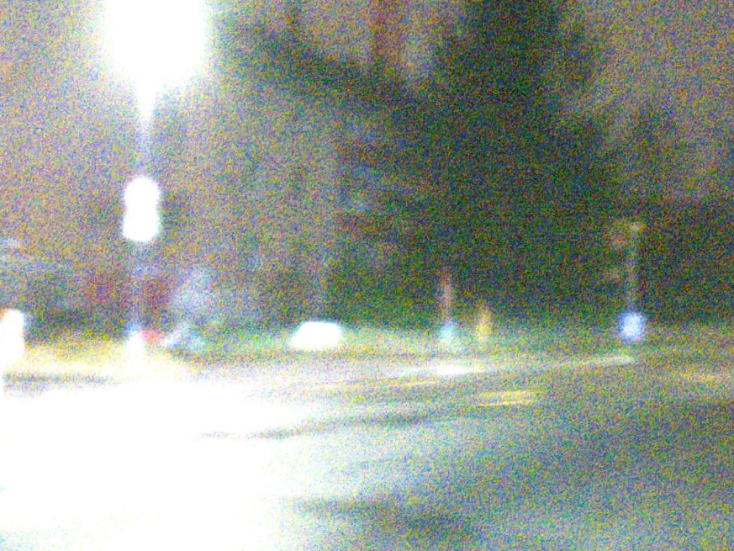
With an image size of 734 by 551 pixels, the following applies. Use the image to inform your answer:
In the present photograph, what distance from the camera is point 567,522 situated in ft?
30.3

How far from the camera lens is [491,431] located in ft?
51.9

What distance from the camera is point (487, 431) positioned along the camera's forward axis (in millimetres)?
15585

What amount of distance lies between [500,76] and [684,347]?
495 inches

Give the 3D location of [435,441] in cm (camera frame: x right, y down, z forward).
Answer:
(73, 170, 1455)

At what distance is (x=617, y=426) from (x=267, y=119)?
1343 inches

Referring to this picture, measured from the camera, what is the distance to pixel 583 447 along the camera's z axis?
1440cm

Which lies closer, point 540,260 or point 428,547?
point 428,547

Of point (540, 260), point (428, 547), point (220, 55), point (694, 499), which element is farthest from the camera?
point (540, 260)

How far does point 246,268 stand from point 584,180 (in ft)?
48.8

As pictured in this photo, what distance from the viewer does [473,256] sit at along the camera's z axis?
51114mm

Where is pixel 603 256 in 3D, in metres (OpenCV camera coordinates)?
(9.32, -0.70, 53.35)

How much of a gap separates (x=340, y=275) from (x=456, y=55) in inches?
385

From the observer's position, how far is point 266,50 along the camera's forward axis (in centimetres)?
5125

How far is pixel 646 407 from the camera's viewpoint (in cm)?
1995

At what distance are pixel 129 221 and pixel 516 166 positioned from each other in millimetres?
27827

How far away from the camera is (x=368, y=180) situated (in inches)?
2265

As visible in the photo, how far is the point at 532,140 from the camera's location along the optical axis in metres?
51.9

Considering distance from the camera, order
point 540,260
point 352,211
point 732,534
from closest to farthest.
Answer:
point 732,534 < point 540,260 < point 352,211

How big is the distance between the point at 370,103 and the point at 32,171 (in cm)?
1454

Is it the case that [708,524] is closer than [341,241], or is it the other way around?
[708,524]

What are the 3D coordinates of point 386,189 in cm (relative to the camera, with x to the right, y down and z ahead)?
(85, -353, 5894)

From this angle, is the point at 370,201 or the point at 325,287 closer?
the point at 325,287
